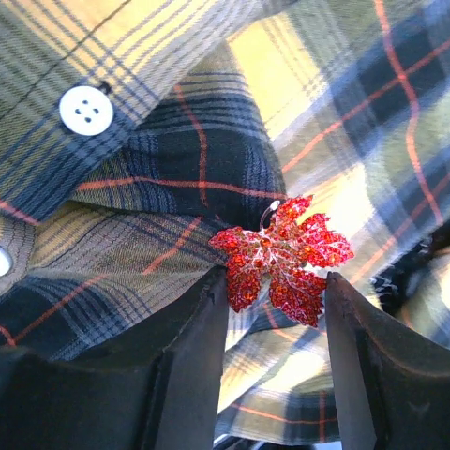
Horizontally in the image, is the brooch at (281, 258) on the left or the right of the garment at (127, 122)?
Right.
Compared to the brooch at (281, 258), which way vertically is the garment at (127, 122) in the image, down or up?
Up.
